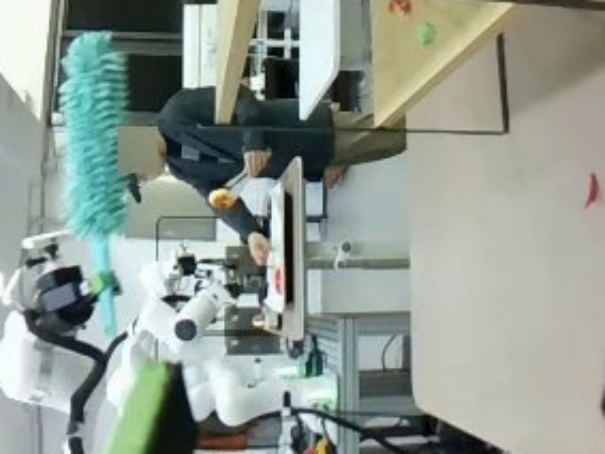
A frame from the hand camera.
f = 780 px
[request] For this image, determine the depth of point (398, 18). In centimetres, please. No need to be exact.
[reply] 75 centimetres
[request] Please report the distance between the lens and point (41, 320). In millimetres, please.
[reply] 1051 millimetres
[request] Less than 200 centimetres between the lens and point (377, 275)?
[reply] no
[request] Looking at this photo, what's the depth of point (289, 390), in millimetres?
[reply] 2801 millimetres
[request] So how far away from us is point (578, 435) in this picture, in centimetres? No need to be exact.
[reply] 75 centimetres
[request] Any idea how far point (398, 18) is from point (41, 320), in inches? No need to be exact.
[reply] 26 inches
